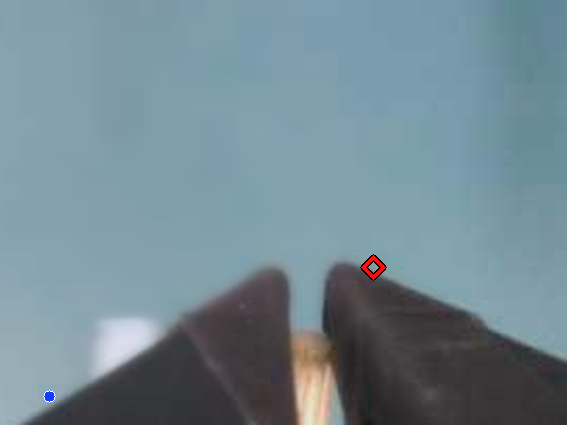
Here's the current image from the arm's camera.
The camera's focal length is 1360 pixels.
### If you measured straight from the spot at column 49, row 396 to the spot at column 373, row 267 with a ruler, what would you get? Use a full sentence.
The distance separating the spot at column 49, row 396 and the spot at column 373, row 267 is roughly 6.0 centimetres.

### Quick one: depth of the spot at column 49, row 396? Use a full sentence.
The depth of the spot at column 49, row 396 is 23.2 centimetres.

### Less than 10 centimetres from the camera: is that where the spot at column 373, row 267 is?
No.

